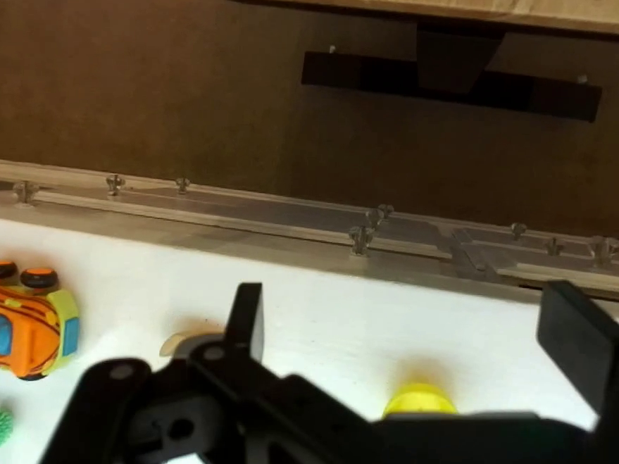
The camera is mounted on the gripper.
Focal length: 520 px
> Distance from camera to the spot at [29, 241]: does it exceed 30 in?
nope
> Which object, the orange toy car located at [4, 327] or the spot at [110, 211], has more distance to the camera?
It's the spot at [110, 211].
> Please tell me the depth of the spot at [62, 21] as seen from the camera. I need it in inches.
It's roughly 50.9 in from the lens.
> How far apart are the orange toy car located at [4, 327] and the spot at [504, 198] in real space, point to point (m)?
They're about 1.006 m apart.
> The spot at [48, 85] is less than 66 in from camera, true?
yep
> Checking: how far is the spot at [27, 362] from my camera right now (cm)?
41.1 cm, roughly.
